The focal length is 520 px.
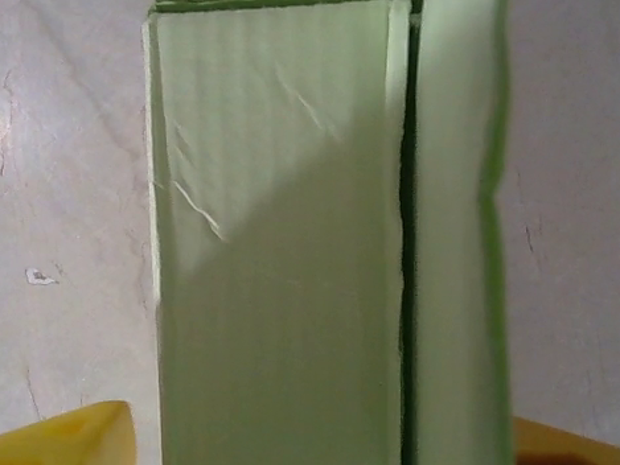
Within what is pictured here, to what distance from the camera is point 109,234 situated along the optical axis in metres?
0.17

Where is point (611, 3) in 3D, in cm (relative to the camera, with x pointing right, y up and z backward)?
(9.8, 7.5, -17.7)

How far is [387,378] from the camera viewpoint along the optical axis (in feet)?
0.25

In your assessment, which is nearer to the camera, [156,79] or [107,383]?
[156,79]

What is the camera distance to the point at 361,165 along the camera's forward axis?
74 millimetres

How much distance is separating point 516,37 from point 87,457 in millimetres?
173

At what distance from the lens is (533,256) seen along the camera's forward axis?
0.18m

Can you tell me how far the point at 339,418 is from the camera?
0.08 metres

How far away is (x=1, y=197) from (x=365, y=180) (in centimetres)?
15.0

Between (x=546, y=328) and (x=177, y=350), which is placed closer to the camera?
(x=177, y=350)

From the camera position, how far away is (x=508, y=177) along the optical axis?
7.02 inches

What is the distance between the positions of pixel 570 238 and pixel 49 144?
17.9 centimetres

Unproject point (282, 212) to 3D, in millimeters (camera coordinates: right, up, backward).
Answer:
(-4, 3, -74)

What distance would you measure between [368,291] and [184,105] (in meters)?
0.04

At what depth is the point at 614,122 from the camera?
7.04 inches

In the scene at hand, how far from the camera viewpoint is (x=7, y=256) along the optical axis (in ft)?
0.56

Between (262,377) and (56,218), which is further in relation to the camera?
(56,218)

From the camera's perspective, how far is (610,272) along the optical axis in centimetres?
18.2

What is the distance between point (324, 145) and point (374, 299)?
0.02 meters

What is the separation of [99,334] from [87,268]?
23 millimetres

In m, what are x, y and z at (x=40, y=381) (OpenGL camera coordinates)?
(-0.095, -0.052, -0.174)
